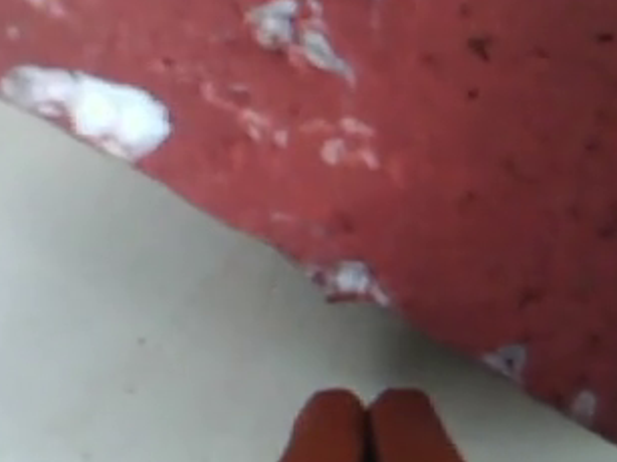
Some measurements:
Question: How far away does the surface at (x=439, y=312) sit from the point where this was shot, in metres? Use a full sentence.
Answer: The surface at (x=439, y=312) sits 0.101 meters from the camera.

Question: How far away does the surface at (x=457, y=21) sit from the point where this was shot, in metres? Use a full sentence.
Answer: The surface at (x=457, y=21) sits 0.099 meters from the camera.

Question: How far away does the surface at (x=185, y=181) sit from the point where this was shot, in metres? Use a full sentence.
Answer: The surface at (x=185, y=181) sits 0.098 meters from the camera.

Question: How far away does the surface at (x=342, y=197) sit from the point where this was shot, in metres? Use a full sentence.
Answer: The surface at (x=342, y=197) sits 0.099 meters from the camera.

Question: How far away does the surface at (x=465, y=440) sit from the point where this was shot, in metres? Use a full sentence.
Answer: The surface at (x=465, y=440) sits 0.155 meters from the camera.

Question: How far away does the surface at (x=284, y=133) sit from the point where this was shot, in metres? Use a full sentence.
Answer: The surface at (x=284, y=133) sits 0.098 meters from the camera.

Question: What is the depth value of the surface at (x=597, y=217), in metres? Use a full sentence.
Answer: The range from the camera to the surface at (x=597, y=217) is 0.102 meters.

